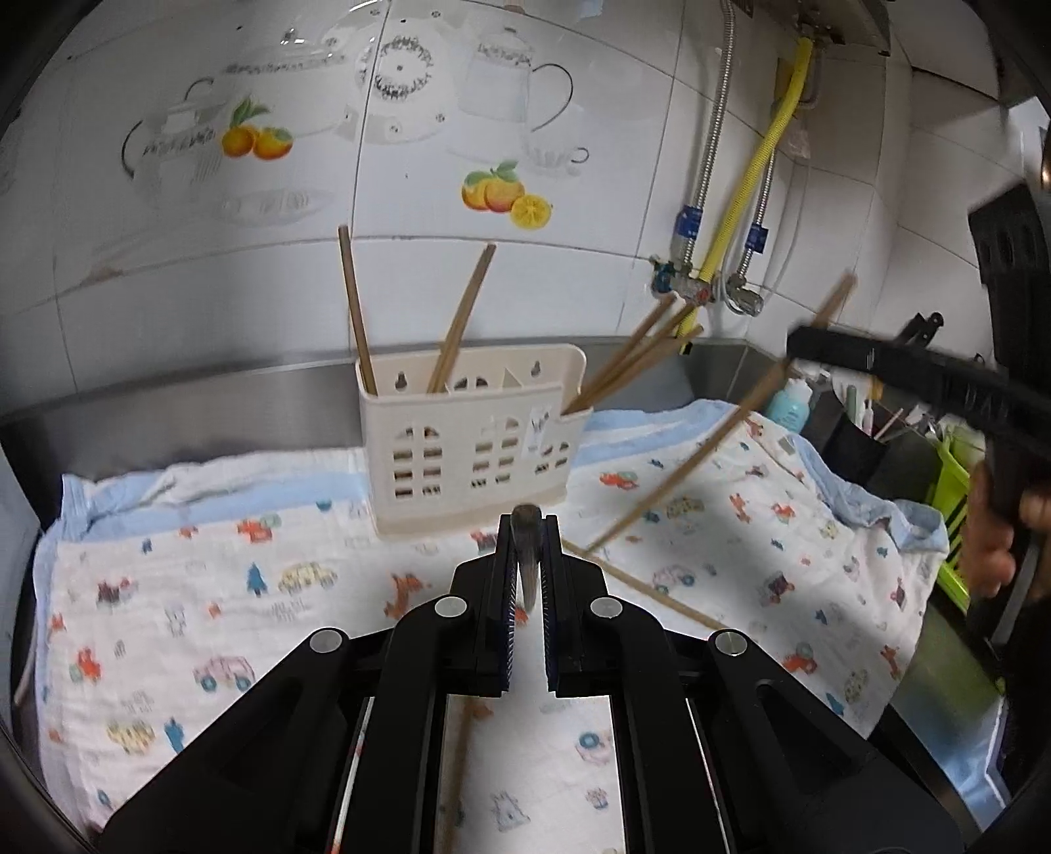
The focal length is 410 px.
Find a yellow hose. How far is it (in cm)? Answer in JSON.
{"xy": [749, 177], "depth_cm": 39.1}
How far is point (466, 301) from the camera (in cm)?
29.6
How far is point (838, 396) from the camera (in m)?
0.509
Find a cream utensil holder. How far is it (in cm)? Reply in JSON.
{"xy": [469, 443], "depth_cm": 29.8}
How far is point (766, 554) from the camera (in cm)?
37.5
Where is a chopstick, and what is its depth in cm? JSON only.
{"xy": [528, 555], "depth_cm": 11.0}
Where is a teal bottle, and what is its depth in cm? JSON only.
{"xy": [791, 404], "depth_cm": 53.1}
